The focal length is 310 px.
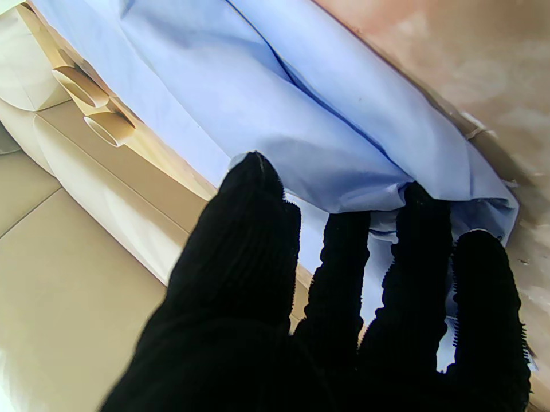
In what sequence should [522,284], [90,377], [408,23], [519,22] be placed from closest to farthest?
[519,22] → [408,23] → [522,284] → [90,377]

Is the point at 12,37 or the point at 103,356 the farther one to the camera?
the point at 12,37

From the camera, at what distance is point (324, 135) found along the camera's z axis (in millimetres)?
121

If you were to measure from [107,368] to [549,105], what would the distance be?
1.677 ft

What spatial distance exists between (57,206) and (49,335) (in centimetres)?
22.9

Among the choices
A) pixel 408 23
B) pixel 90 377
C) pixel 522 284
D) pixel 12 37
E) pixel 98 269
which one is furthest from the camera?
pixel 12 37

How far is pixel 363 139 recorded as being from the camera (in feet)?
0.388

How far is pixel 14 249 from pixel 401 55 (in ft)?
2.094

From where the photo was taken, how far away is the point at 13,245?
0.530m

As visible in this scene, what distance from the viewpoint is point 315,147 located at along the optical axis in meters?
0.124

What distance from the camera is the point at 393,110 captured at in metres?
0.105

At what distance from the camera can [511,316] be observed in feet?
0.302

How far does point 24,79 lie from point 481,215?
92.7 centimetres

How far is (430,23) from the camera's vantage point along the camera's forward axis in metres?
0.092

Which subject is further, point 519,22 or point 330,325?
point 330,325

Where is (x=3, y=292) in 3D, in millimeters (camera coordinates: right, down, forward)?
(-403, 129, 486)

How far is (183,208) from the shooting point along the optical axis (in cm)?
57.0

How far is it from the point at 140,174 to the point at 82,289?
229mm

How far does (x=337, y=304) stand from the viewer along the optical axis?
0.376 feet

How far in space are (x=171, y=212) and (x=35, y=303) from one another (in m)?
0.230

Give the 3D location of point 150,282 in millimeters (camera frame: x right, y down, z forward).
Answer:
(-189, 118, 490)

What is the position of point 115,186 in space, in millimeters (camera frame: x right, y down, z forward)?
(-282, -35, 575)
